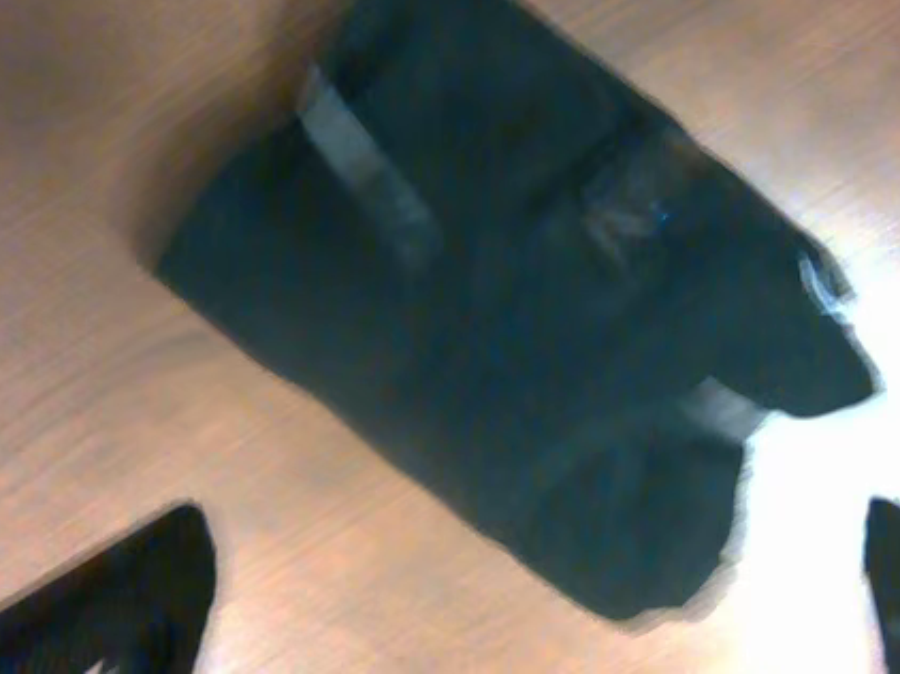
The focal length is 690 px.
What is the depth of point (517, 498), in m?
0.214
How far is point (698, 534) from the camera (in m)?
0.219
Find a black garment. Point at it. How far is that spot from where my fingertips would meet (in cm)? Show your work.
Where the fingertips would meet: pixel (504, 541), depth ~ 9.5 cm
Black garment: pixel (476, 250), depth ~ 20.3 cm
Ahead = object depth - fingertip depth = 20.3 - 9.5 = 10.8 cm
Right of the fingertips ~ -0.8 cm
Down from the fingertips ~ -4.6 cm
Straight-line distance = sqrt(ahead**2 + right**2 + down**2) = sqrt(10.8**2 + (-0.8)**2 + (-4.6)**2) = 11.8 cm
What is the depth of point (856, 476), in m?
0.255
